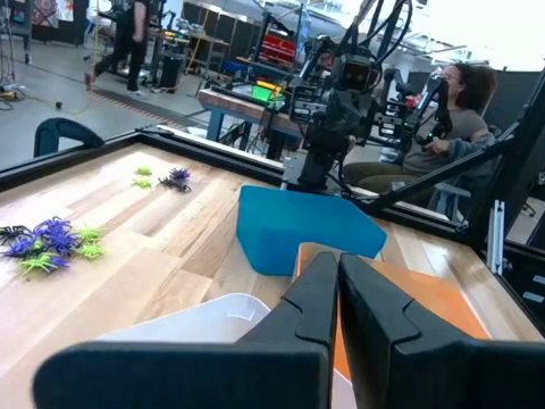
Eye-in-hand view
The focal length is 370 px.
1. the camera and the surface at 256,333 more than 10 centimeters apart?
Nope
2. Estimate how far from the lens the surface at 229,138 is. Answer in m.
2.334
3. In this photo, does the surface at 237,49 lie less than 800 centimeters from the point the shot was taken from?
Yep
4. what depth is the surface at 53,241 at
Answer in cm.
39.6
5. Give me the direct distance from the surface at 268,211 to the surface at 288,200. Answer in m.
0.035
